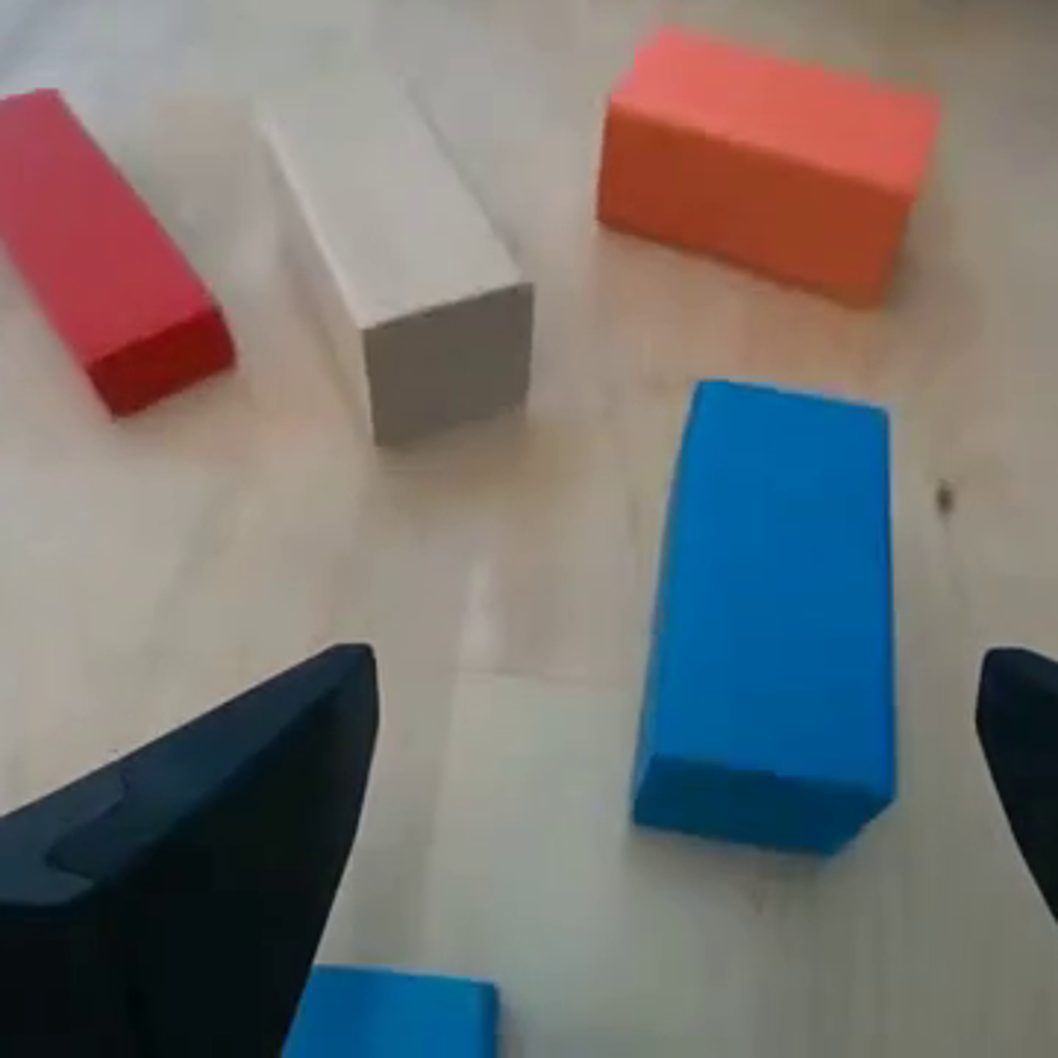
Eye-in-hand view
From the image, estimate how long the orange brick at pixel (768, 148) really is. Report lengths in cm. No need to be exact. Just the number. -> 6
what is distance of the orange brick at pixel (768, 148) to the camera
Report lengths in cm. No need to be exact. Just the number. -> 17
